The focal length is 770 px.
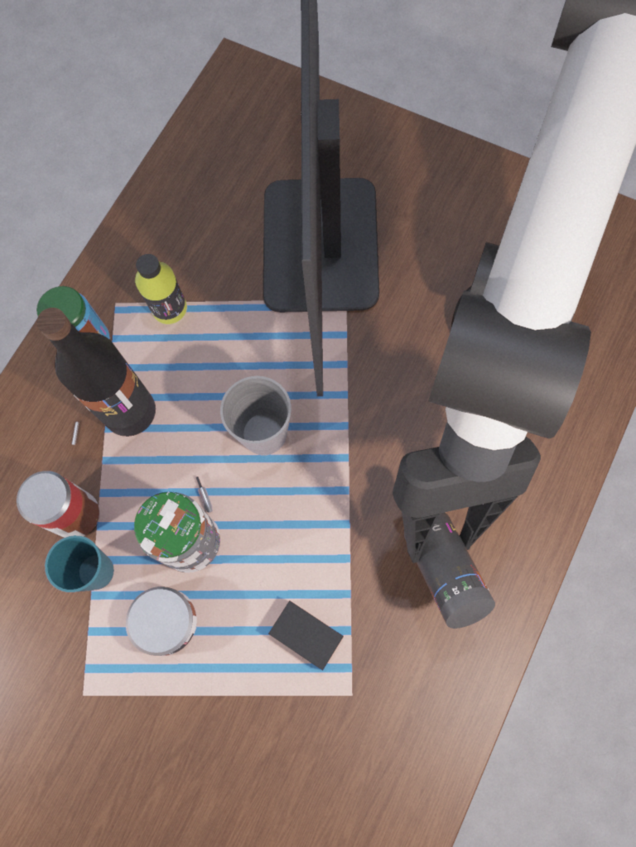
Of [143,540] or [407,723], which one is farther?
[407,723]

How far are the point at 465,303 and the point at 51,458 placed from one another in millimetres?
662

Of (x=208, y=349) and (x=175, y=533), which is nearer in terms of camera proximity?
(x=175, y=533)

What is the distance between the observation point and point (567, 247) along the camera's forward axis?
64.3 cm

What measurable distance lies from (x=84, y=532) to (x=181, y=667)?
0.22 meters

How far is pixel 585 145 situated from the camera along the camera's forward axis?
24.96 inches

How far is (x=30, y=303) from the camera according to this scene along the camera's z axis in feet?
6.04

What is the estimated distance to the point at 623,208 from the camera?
1156 mm

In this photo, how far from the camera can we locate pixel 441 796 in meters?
0.93

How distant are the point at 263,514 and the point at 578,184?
23.13 inches

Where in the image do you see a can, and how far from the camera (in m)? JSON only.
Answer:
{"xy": [161, 621], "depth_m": 0.965}

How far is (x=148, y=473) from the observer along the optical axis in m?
1.06

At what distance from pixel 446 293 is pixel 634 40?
0.52 metres

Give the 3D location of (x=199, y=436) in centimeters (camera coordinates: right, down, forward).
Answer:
(-16.5, 1.8, 107.1)

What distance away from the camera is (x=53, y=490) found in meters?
0.93

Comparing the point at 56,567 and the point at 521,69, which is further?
the point at 521,69

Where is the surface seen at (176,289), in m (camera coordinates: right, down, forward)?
(-0.195, -0.185, 1.064)

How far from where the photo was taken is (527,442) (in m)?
0.81
